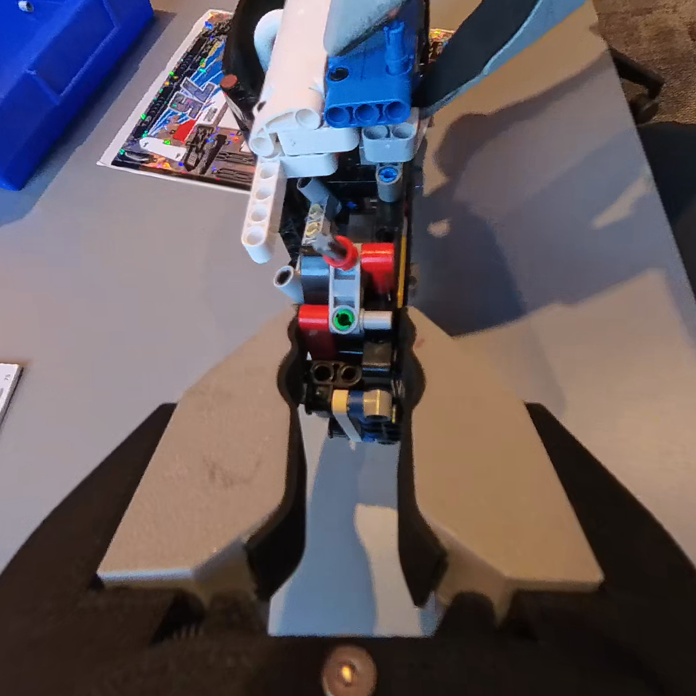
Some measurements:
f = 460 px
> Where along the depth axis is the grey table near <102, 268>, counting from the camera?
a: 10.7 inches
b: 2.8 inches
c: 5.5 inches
a
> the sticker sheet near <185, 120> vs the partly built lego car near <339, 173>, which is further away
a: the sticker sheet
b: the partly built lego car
a
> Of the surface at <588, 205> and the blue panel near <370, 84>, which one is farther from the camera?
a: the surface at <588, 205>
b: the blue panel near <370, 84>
a
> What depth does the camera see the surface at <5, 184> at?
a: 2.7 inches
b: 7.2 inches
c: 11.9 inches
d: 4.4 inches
c
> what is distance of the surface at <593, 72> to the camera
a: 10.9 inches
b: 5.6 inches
a
